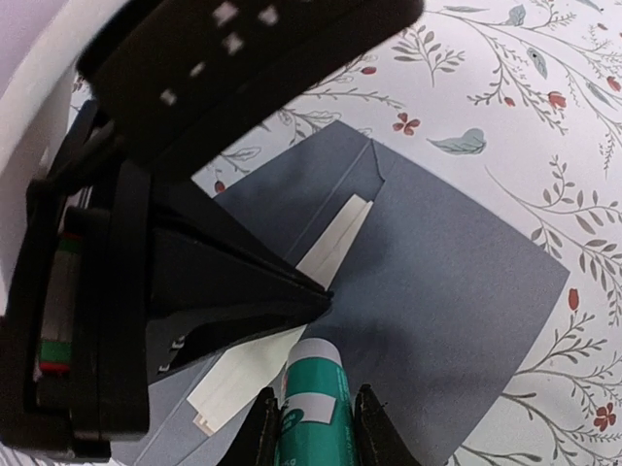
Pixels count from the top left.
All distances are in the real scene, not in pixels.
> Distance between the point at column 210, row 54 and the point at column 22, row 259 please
2.1 inches.
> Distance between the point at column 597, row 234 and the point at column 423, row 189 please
3.5 inches.
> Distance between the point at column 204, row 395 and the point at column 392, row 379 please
3.4 inches.
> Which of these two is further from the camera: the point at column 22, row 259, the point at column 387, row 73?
The point at column 387, row 73.
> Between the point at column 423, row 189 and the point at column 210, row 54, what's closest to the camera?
The point at column 210, row 54.
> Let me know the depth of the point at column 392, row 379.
4.8 inches.
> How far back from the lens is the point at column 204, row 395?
5.4 inches.
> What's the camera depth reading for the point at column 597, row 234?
4.5 inches.
